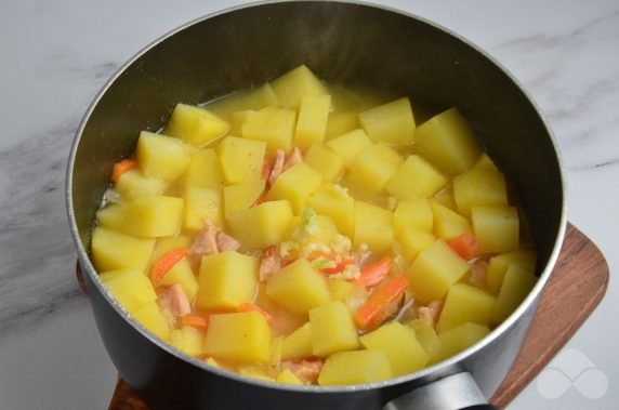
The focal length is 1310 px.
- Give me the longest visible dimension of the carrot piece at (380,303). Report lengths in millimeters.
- 27 millimeters
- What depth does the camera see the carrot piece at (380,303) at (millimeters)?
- 528 millimeters
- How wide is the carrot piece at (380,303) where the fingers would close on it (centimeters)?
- 0.9 centimeters
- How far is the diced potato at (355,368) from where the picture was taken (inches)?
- 19.4 inches
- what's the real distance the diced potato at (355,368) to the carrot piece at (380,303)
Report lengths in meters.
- 0.043 meters
